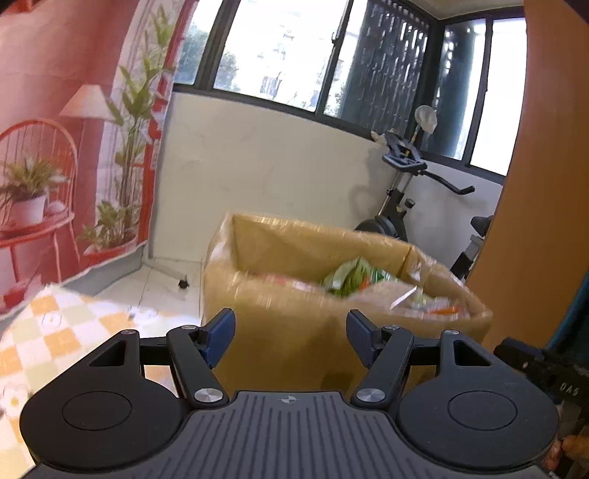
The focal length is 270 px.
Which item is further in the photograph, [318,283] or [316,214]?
[316,214]

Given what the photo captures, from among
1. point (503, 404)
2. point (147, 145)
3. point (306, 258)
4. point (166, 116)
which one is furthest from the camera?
point (166, 116)

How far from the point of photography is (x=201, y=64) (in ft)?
4.29

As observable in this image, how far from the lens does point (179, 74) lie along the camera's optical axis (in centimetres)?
130.9

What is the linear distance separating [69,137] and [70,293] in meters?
0.61

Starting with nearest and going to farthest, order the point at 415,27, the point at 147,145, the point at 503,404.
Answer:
the point at 503,404, the point at 147,145, the point at 415,27

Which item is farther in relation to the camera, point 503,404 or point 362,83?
point 362,83

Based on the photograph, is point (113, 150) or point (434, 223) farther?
point (434, 223)

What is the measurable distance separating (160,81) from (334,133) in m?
1.04

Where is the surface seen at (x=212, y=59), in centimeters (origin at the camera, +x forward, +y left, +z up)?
(131.2, 49.0, 113.7)

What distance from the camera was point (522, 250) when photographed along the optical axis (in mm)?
479

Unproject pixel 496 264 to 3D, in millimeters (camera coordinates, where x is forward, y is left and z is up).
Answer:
(545, -499, -37)

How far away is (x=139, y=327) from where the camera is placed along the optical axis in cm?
38.3

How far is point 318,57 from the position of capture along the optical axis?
1.47m

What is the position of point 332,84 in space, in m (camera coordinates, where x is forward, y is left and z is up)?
(1.565, -0.250, 1.081)

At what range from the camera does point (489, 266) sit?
56.7 cm

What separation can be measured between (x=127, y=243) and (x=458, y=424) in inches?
53.88

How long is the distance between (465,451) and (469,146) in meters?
1.76

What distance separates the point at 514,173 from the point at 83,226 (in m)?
1.40

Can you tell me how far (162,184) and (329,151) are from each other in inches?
39.61

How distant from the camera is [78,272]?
2.788 ft

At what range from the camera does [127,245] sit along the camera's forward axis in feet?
3.74

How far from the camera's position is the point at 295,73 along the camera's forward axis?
148.5 centimetres
